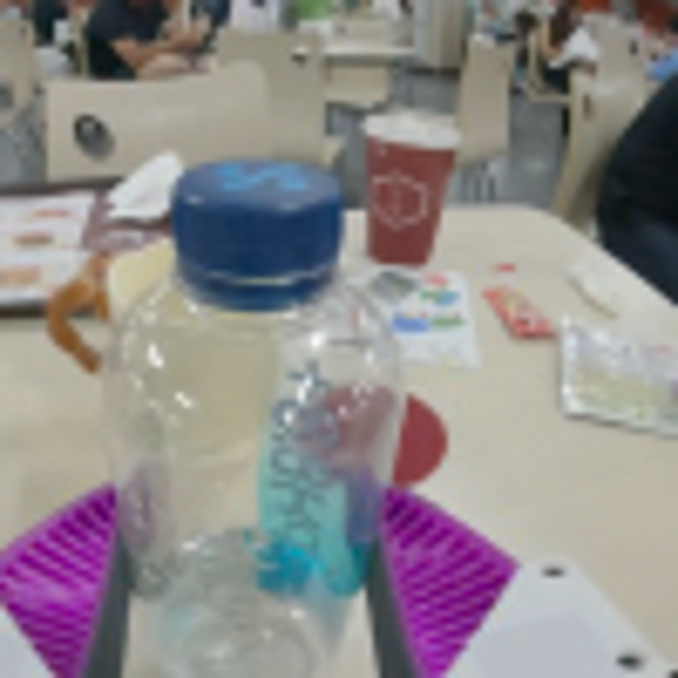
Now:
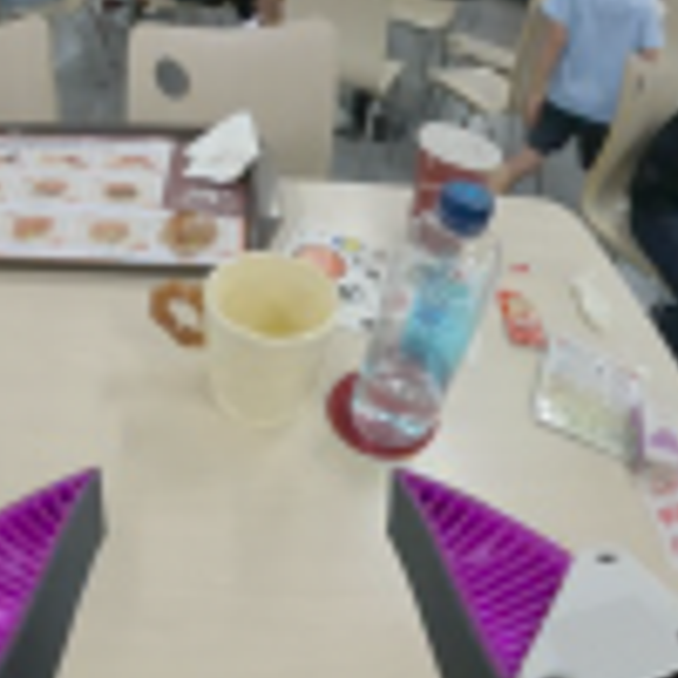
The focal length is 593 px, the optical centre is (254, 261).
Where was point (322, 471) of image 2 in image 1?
hidden
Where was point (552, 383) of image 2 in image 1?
[576, 371]
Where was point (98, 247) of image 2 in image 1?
[5, 292]
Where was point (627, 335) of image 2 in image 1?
[645, 315]
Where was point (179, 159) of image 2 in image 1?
[101, 206]
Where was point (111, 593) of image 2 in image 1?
out of view
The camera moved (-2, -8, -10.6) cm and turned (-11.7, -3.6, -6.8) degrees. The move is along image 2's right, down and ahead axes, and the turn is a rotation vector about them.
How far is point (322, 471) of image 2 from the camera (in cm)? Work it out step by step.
Same point in image 1: hidden, so can't triangulate
Depth by eye ≈ 40.8 cm
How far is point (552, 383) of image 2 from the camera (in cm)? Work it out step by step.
Same point in image 1: (576, 371)
Lens distortion: too large to triangulate
Depth by eye ≈ 48.3 cm
